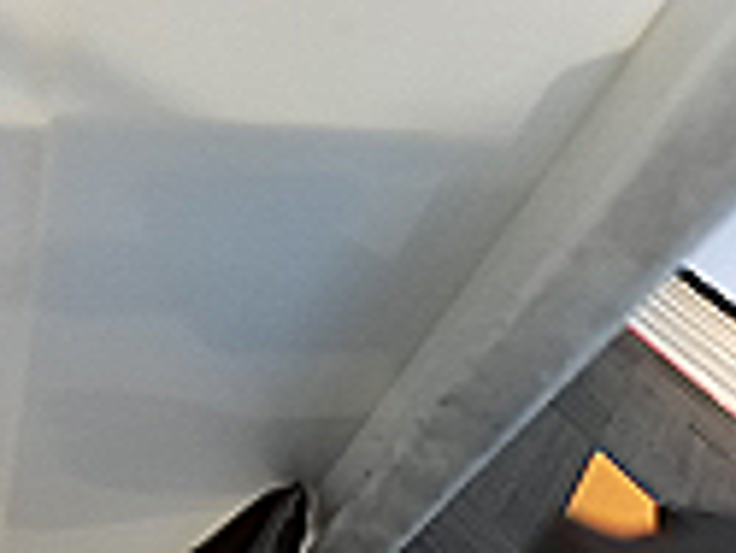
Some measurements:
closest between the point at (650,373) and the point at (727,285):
the point at (650,373)
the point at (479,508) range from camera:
1.35 meters
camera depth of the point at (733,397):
2.06 meters
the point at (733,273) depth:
2.48 meters
